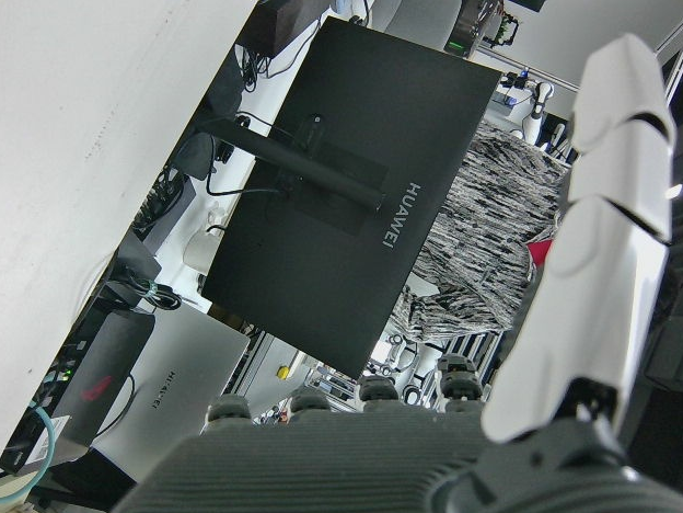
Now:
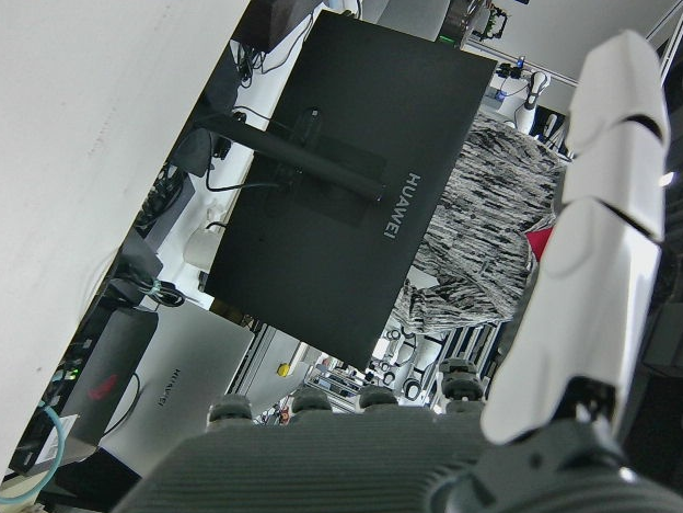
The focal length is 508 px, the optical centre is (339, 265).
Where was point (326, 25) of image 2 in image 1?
[332, 33]
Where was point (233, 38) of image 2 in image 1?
[238, 43]
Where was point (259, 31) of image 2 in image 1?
[265, 36]
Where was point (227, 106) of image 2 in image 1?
[230, 111]
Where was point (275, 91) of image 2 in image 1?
[278, 97]
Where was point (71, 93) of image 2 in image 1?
[68, 97]
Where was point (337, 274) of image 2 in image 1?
[335, 282]
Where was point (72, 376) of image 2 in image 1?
[65, 377]
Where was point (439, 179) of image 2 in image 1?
[440, 189]
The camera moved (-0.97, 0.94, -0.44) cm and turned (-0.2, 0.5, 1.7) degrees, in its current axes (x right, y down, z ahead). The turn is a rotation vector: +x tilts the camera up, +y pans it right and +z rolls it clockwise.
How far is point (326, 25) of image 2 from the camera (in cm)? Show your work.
Match in image 1: (332, 33)
Lens distortion: small
Corrected for the turn = (332, 33) rotated by (0.2, -0.5, -1.7) degrees = (321, 31)
Shift in y = 31 - 25 = 6 px, too small to triangulate
Depth by eye ≈ 86.6 cm
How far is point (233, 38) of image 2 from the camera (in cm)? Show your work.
Match in image 1: (238, 43)
Lens distortion: small
Corrected for the turn = (238, 43) rotated by (0.2, -0.5, -1.7) degrees = (227, 44)
Shift in x = 227 - 233 = -6 px, too small to triangulate
Depth by eye ≈ 81.8 cm
